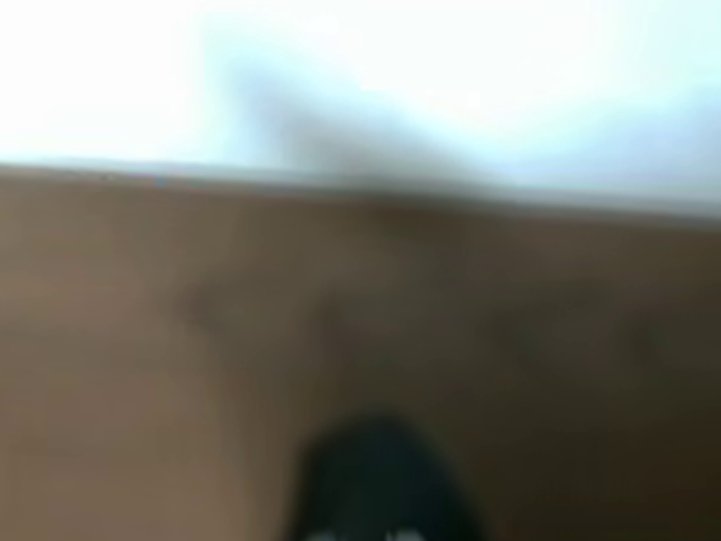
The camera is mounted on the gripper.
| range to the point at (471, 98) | 19.0 in |
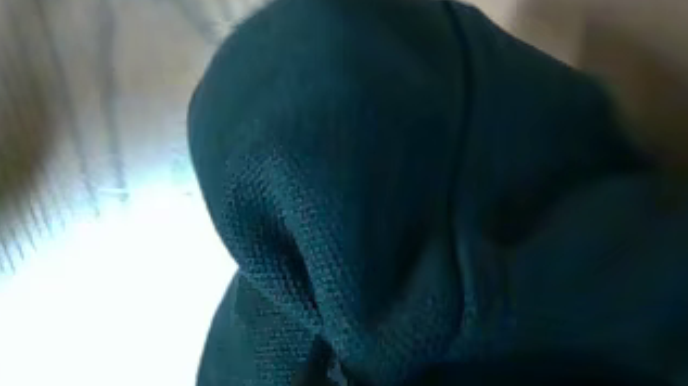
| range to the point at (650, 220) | 8.6 in |
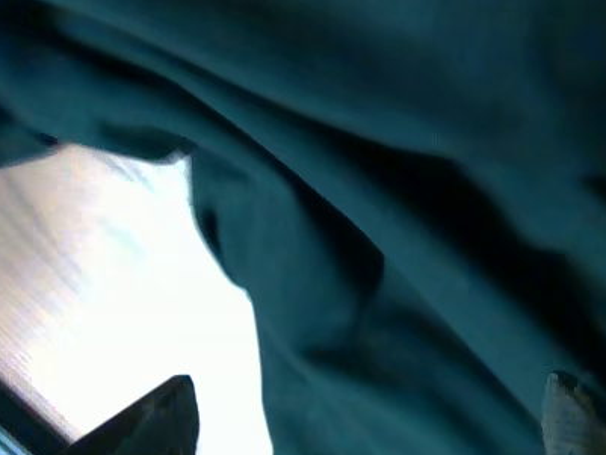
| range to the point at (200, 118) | 7.5 in |
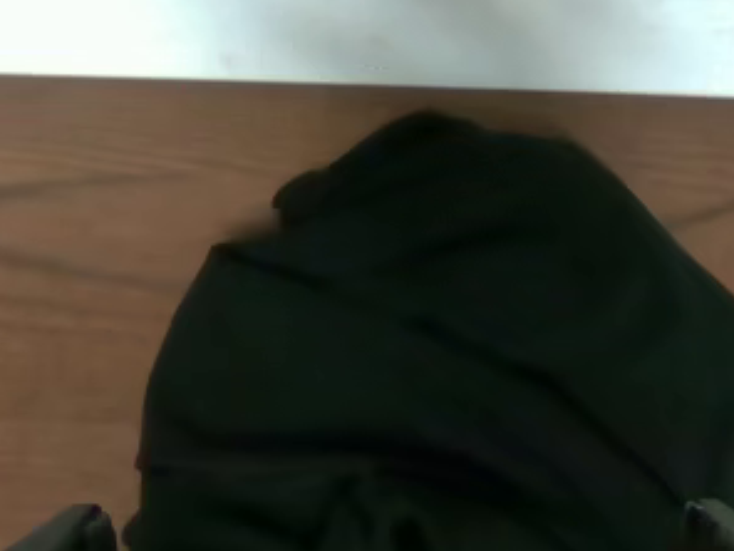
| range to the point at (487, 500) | 14.4 in |
